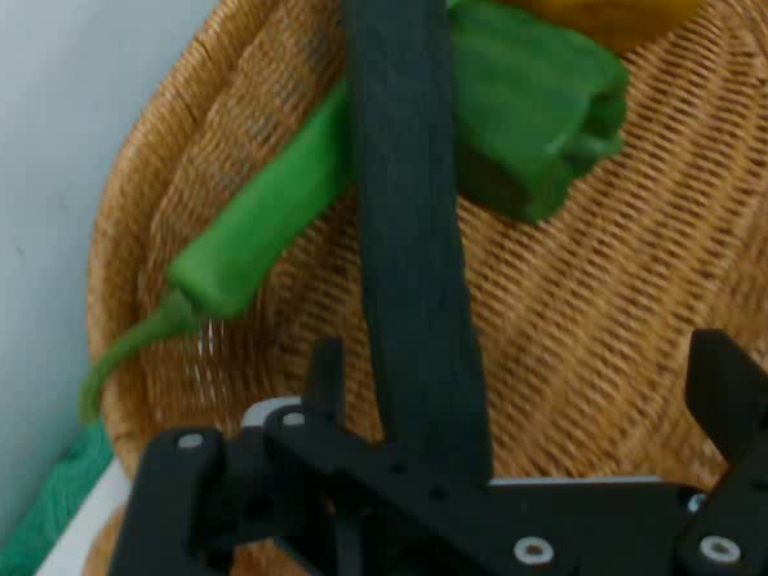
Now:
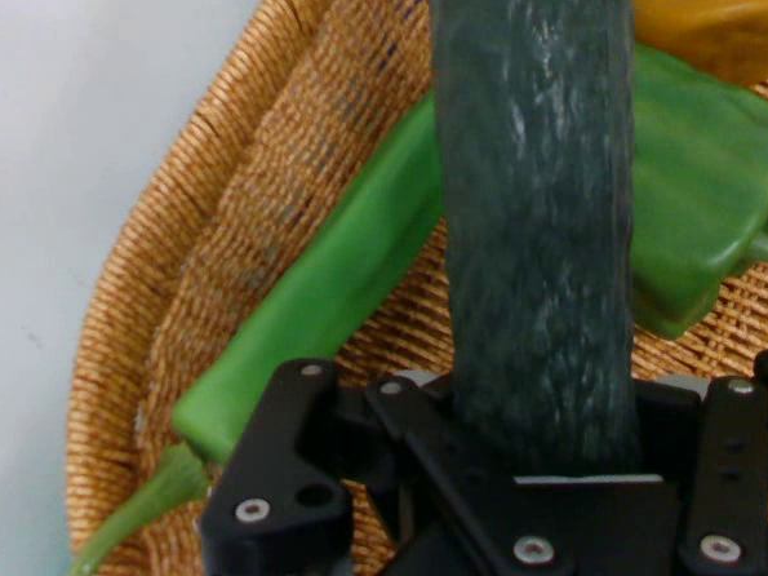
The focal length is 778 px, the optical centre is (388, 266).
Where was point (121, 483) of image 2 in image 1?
[127, 319]
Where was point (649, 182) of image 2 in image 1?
[535, 108]
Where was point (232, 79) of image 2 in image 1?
[224, 15]
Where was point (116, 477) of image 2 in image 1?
[123, 313]
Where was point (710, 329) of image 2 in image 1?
[583, 235]
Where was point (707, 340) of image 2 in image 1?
[580, 242]
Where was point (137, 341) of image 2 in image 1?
[142, 214]
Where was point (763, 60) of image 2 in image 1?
[630, 31]
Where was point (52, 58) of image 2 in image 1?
[55, 6]
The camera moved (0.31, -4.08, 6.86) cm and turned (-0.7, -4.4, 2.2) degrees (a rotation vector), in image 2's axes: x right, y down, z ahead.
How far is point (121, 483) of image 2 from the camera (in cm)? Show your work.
Same point in image 1: (127, 319)
Lens distortion: small
Corrected for the turn = (127, 319) rotated by (0.7, 4.4, -2.2) degrees = (194, 317)
Disparity in y = 317 - 483 = -166 px
Pixels from centre = 317 - 266 = 51 px
Depth = (focal length * move down - pixels from centre * move ahead) / disparity = (778 * (-4.08) - 51 * 6.86) / (-166) = (-3174.24 - 349.86) / (-166) = -3524.1 / (-166) = 21.2 cm
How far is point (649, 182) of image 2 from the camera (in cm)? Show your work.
Same point in image 1: (535, 108)
Lens distortion: small
Corrected for the turn = (535, 108) rotated by (0.7, 4.4, -2.2) degrees = (592, 88)
Disparity in y = 88 - 182 = -94 px
Pixels from centre = 88 - 266 = -178 px
Depth = (focal length * move down - pixels from centre * move ahead) / disparity = (778 * (-4.08) - (-178) * 6.86) / (-94) = (-3174.24 - (-1221.08)) / (-94) = -1953.16 / (-94) = 20.8 cm
